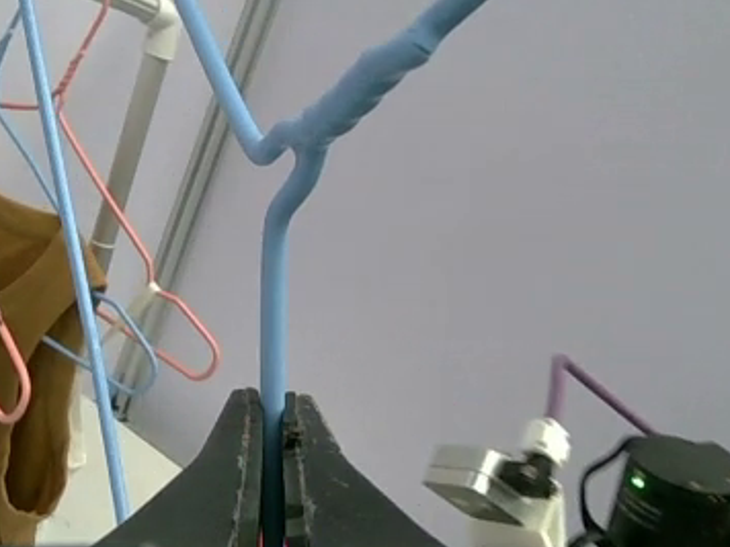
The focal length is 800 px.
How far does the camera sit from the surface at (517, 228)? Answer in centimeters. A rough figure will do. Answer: about 89 cm
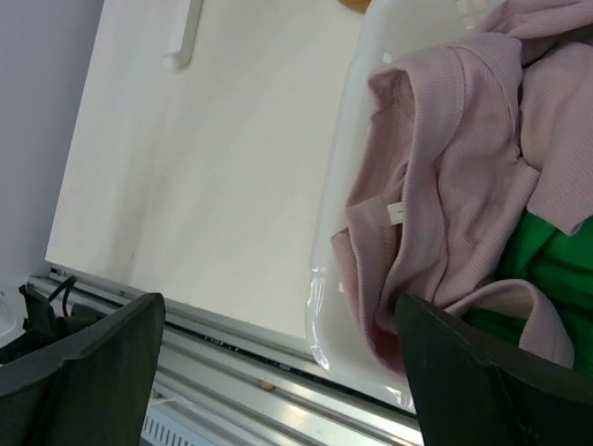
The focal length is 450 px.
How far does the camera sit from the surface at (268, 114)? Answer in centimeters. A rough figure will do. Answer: about 50 cm
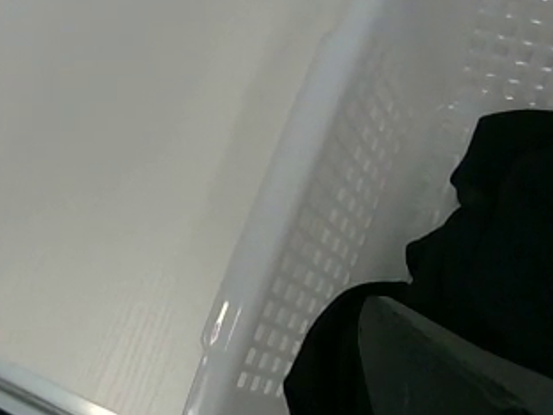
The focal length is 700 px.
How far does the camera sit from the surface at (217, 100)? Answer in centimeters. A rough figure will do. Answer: about 42 cm
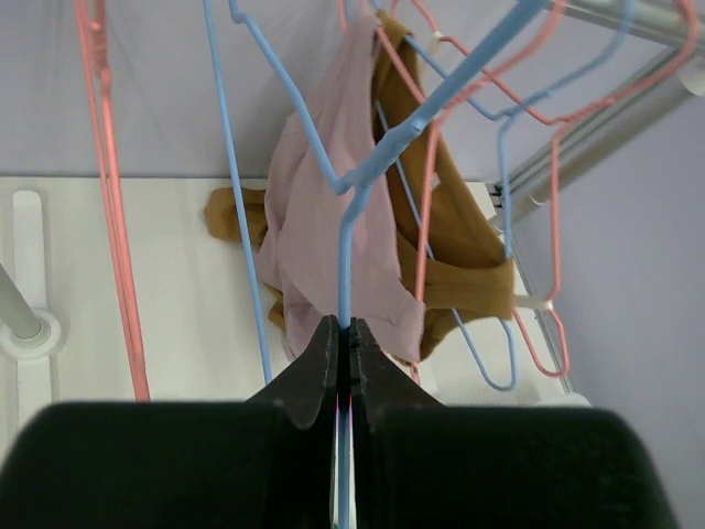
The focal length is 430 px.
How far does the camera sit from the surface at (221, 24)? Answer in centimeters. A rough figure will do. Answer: about 42 cm
